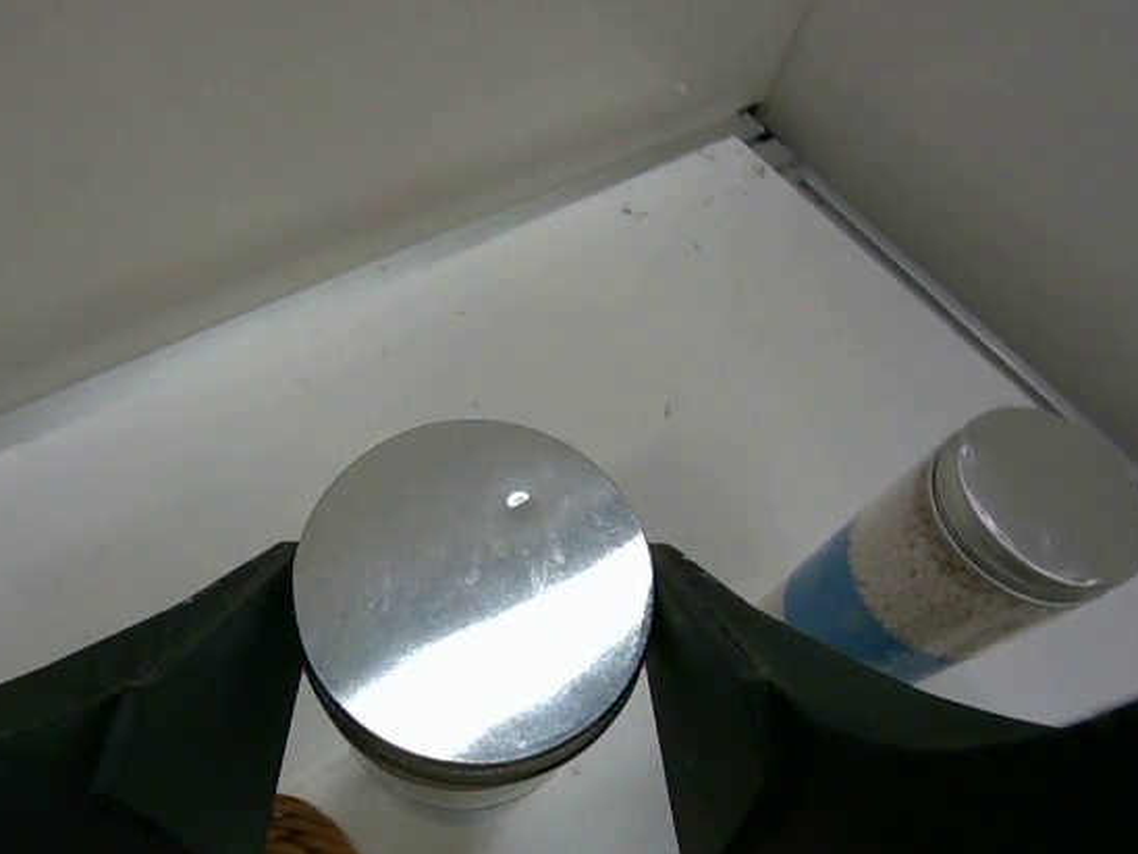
width of the silver cap near x=476, y=570:
6 cm.
lens-to-silver cap near x=476, y=570 distance:
13 cm.
